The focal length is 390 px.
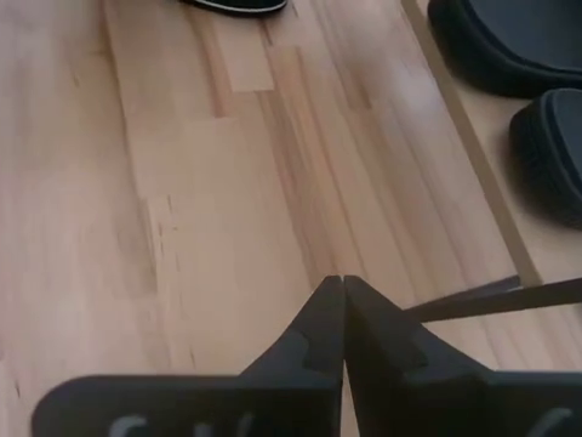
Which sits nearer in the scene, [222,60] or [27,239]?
[27,239]

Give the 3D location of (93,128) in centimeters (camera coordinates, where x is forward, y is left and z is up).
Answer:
(31.7, 15.6, 7.1)

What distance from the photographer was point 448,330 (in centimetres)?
33.1

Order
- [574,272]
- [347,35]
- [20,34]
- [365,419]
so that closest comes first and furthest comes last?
[365,419]
[574,272]
[20,34]
[347,35]

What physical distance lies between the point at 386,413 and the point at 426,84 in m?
0.433

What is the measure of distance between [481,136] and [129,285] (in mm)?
250

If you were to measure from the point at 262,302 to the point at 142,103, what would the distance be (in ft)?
0.637

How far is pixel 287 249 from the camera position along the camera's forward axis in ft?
1.050

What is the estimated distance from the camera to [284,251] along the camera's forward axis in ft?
1.047

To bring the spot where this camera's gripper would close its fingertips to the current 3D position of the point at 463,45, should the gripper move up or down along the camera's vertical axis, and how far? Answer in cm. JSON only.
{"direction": "up", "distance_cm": 11.6}

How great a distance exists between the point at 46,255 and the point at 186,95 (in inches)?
6.71

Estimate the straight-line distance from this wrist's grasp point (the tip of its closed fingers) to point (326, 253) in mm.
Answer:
220

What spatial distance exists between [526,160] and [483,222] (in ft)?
0.627

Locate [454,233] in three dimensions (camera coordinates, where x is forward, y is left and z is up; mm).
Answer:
(369, -157, -15)

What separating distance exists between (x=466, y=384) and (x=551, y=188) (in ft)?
0.630

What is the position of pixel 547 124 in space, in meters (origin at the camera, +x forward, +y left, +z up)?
(0.192, -0.130, 0.047)

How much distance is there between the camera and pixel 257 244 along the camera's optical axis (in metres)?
0.315

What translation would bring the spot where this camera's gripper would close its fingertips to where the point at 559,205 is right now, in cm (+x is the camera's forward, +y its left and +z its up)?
(8.3, -12.1, 2.6)

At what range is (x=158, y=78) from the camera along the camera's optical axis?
348 mm

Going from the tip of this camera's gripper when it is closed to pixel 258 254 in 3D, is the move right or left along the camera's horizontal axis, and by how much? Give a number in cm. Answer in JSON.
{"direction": "left", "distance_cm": 4.0}

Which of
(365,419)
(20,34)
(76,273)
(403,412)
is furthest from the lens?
(20,34)

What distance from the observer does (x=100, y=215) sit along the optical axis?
0.964 feet

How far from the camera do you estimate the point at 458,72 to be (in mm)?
229

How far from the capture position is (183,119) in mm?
340

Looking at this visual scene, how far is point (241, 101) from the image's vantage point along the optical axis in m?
0.361

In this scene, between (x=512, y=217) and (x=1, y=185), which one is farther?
(x=1, y=185)

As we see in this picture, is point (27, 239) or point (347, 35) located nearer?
point (27, 239)
